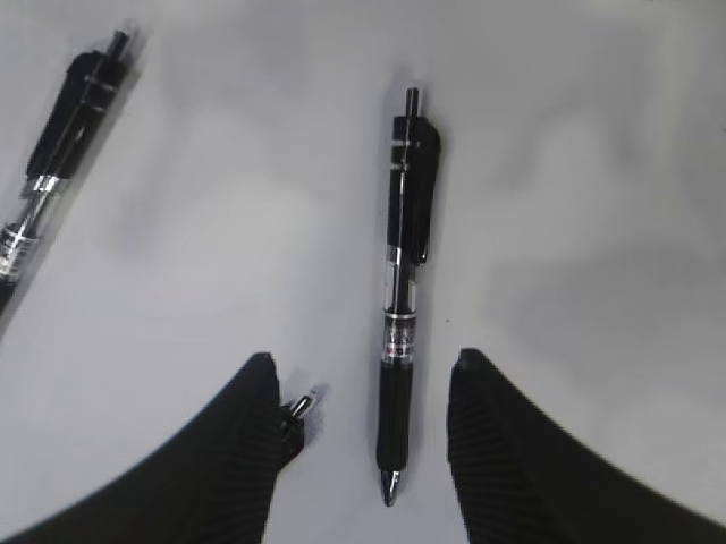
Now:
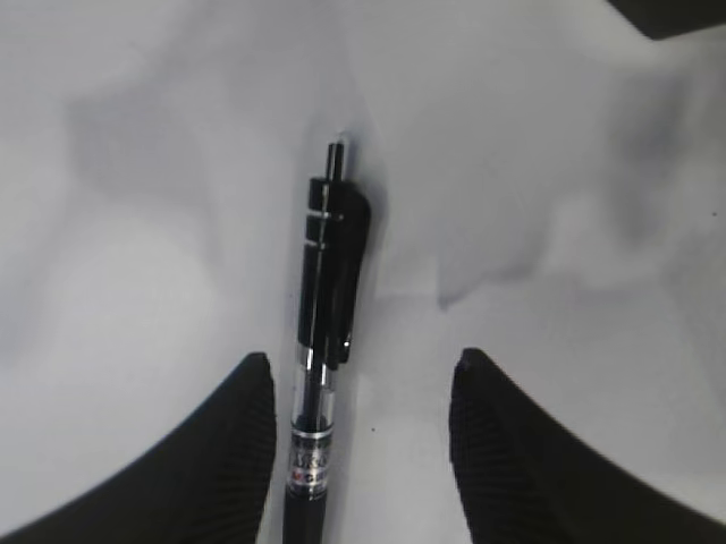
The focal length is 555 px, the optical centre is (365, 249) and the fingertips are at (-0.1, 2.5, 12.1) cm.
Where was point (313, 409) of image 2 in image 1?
[402, 296]
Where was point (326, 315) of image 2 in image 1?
[409, 223]
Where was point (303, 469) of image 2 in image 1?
[395, 344]
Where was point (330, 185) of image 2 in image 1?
[410, 119]
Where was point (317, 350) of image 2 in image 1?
[403, 250]
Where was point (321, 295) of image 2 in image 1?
[405, 206]
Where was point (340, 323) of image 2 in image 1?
[419, 232]
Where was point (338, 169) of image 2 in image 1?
[415, 108]
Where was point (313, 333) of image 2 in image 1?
[401, 235]
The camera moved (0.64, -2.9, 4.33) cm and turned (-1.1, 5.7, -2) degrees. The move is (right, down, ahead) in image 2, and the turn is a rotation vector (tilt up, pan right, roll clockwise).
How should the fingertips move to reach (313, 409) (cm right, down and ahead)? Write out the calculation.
Match in image 1: (402, 296)
Lens distortion: small
With the camera's turn undone = (402, 296) rotated by (1.1, -5.7, 2) degrees = (345, 286)
Shift in y = 286 - 409 = -123 px
Pixels from centre = 286 - 249 = 37 px
Depth = (focal length * move down - pixels from centre * move ahead) / shift = (555 * (-2.9) - 37 * 4.33) / (-123) = (-1609.5 - 160.21) / (-123) = -1769.71 / (-123) = 14.4 cm
Right of the camera = (x - centre x) * depth / focal length = (313 - 365) * 14.4 / 555 = -1.3 cm
Down from the camera = (y - centre y) * depth / focal length = (409 - 249) * 14.4 / 555 = 4.2 cm
Offset = (right, down, depth) - fingertips = (-1.3, 4.2, 14.4) - (-0.1, 2.5, 12.1) = (-1.2, 1.7, 2.3) cm
Between the fingers? no
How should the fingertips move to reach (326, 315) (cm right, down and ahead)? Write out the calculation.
Match in image 1: (409, 223)
Lens distortion: small
With the camera's turn undone = (409, 223) rotated by (1.1, -5.7, 2) degrees = (355, 213)
Shift in y = 213 - 315 = -102 px
Pixels from centre = 213 - 249 = -36 px
Depth = (focal length * move down - pixels from centre * move ahead) / shift = (555 * (-2.9) - (-36) * 4.33) / (-102) = (-1609.5 - (-155.88)) / (-102) = -1453.62 / (-102) = 14.3 cm
Right of the camera = (x - centre x) * depth / focal length = (326 - 365) * 14.3 / 555 = -1.0 cm
Down from the camera = (y - centre y) * depth / focal length = (315 - 249) * 14.3 / 555 = 1.7 cm
Offset = (right, down, depth) - fingertips = (-1.0, 1.7, 14.3) - (-0.1, 2.5, 12.1) = (-0.9, -0.8, 2.2) cm
Between the fingers? no
